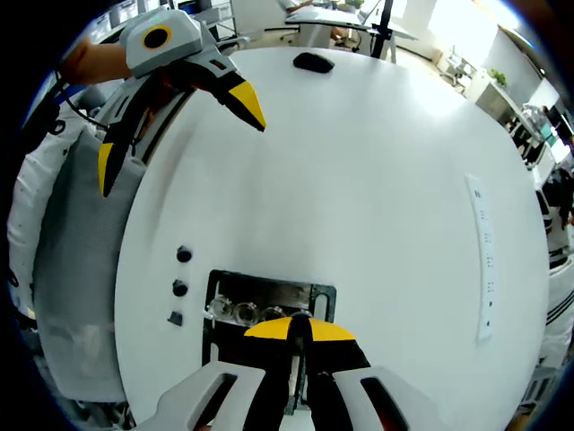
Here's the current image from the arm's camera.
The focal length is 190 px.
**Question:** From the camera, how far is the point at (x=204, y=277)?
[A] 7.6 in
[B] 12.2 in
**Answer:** A

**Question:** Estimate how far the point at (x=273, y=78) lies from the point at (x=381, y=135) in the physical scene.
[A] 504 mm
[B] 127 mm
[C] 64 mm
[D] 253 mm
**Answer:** D

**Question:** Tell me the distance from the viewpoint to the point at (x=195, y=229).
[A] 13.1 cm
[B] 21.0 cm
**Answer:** B

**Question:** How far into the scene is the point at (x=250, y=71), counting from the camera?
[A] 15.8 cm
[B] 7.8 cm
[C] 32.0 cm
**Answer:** C

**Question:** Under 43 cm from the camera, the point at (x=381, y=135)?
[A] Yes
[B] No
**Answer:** A

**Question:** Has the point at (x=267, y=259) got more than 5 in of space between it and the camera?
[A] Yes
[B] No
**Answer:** A

